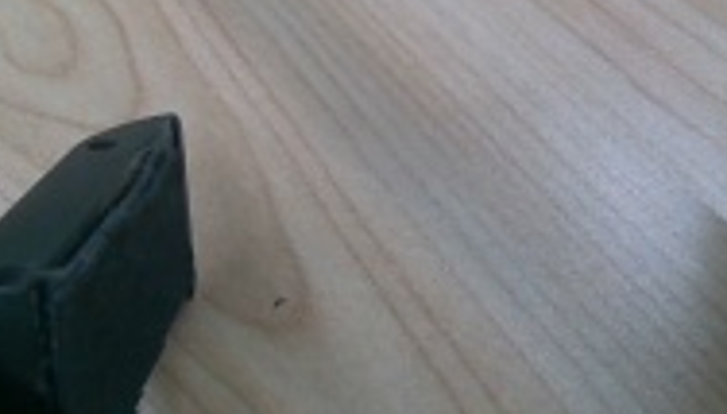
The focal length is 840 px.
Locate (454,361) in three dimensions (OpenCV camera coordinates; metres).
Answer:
(0.011, 0.018, 0.102)

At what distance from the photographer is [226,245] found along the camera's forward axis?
0.109 m

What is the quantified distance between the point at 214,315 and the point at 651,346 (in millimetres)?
53

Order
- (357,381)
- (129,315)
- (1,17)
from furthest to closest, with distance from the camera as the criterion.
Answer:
(1,17) > (357,381) > (129,315)

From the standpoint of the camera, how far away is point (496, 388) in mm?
100

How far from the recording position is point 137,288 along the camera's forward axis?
0.077m

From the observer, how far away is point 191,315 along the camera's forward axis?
10.6cm

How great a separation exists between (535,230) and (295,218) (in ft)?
0.101

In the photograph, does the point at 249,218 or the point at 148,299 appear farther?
the point at 249,218

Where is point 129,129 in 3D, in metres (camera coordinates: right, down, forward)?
(-0.024, -0.008, 0.088)

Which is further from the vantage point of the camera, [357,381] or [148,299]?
[357,381]

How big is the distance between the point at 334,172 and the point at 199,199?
0.059ft

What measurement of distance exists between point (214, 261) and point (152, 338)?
2.8 centimetres

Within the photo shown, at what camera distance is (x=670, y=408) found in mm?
99

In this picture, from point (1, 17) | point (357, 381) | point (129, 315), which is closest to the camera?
point (129, 315)

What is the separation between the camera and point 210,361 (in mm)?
104

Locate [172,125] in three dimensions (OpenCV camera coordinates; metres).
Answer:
(-0.020, -0.009, 0.089)

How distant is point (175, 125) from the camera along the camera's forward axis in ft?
0.295

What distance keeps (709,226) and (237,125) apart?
0.209ft

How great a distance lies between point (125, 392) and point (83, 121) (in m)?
0.053

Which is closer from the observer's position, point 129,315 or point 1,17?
point 129,315

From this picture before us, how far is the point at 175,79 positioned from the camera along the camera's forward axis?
11.9cm

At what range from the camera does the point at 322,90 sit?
117 millimetres
